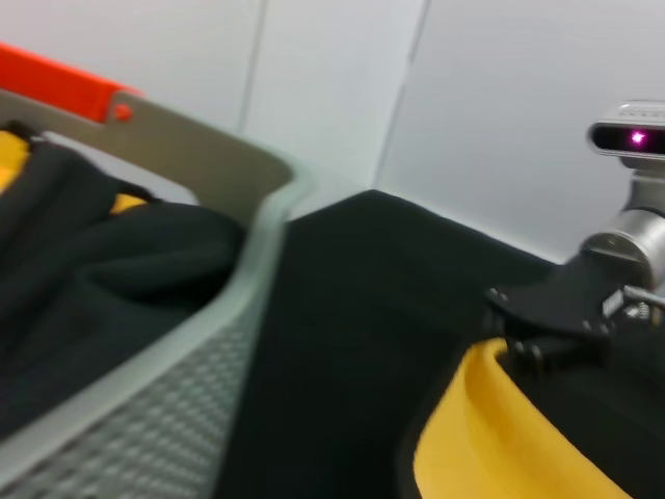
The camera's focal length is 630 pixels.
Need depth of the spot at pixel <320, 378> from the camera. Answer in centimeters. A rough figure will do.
47 cm
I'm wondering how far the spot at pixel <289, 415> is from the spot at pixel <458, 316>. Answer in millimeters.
260 mm
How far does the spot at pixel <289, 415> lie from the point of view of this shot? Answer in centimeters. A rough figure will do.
42 cm
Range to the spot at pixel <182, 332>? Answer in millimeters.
198 mm
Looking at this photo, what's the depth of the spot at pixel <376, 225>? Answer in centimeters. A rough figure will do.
80 cm
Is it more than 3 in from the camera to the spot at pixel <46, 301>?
yes
